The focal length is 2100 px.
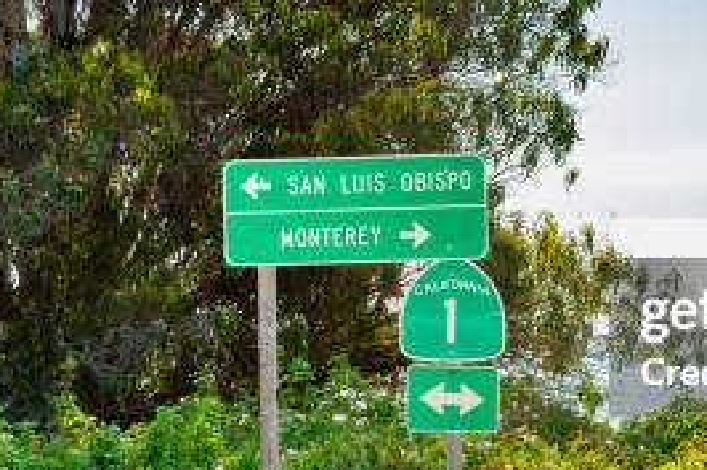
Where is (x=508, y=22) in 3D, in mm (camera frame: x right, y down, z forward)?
(1739, -2381, 23432)

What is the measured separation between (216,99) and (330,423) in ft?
26.4

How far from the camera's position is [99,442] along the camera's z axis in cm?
1314

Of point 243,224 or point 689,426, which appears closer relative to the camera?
point 243,224

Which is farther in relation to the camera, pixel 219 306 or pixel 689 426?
pixel 219 306

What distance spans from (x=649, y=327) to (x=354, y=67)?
4719 mm

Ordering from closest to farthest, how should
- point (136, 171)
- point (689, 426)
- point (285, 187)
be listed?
1. point (285, 187)
2. point (689, 426)
3. point (136, 171)

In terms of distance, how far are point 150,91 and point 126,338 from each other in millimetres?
2562

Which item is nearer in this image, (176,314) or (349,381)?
(349,381)

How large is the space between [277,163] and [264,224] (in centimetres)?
35

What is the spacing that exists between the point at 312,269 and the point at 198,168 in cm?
174

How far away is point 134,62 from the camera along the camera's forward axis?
68.4ft

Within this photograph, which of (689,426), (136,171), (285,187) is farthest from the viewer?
(136,171)

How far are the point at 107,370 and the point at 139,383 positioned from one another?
63cm

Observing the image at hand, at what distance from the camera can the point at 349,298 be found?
75.4 ft

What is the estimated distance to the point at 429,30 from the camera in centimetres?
2291

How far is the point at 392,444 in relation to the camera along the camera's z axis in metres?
13.0

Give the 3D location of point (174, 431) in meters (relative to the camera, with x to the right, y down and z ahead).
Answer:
(-1.16, 1.27, 13.71)

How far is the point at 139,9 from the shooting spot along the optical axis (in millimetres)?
22983

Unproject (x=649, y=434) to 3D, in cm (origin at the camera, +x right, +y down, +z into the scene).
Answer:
(214, 144, 1513)

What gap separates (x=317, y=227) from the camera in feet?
38.2

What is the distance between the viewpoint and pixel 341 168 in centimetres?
1159

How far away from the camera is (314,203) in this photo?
38.2 feet
